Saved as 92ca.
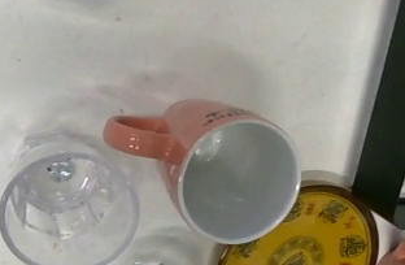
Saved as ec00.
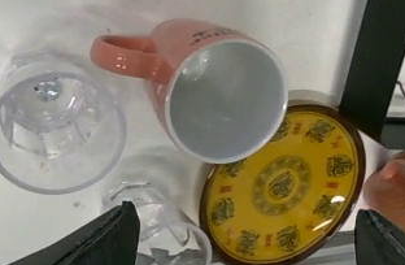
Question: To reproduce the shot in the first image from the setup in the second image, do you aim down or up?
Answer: up

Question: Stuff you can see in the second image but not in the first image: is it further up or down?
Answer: down

